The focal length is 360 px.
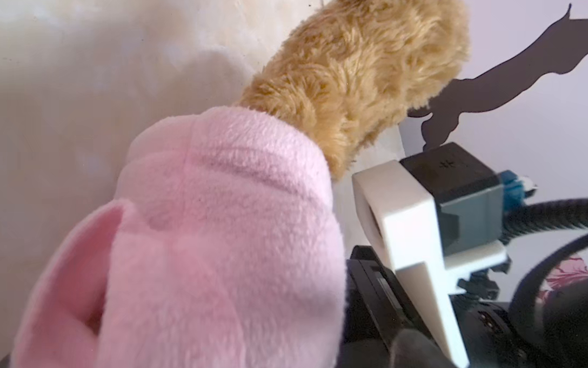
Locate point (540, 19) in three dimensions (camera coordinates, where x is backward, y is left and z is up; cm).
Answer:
(-56.0, -32.8, 21.5)

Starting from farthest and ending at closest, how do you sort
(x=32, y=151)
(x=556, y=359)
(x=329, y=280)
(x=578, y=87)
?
1. (x=578, y=87)
2. (x=556, y=359)
3. (x=32, y=151)
4. (x=329, y=280)

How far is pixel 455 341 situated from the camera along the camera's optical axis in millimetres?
177

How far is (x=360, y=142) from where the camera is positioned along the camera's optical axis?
0.155 meters

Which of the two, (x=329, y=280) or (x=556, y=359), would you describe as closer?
(x=329, y=280)

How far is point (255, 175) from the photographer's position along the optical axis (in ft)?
0.345

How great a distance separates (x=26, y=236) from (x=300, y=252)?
0.369ft

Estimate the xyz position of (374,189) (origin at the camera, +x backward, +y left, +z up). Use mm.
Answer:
(-154, -30, -1)

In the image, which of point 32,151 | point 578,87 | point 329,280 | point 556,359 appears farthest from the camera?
point 578,87

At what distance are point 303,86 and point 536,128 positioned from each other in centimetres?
57.7

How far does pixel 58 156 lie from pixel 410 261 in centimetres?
15.2

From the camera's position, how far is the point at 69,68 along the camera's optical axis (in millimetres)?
149

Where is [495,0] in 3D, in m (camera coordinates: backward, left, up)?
(-0.573, -0.281, 0.250)

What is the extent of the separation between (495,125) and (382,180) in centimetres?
54.1

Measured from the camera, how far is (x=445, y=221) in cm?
14.8

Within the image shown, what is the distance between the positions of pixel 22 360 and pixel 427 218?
0.130 metres

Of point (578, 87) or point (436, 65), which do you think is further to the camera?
point (578, 87)

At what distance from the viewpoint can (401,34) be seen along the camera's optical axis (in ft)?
0.472

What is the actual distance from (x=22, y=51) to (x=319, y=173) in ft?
0.436

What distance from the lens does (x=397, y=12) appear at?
0.143 metres

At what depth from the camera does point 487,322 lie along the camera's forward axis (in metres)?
0.216

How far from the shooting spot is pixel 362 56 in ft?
0.464
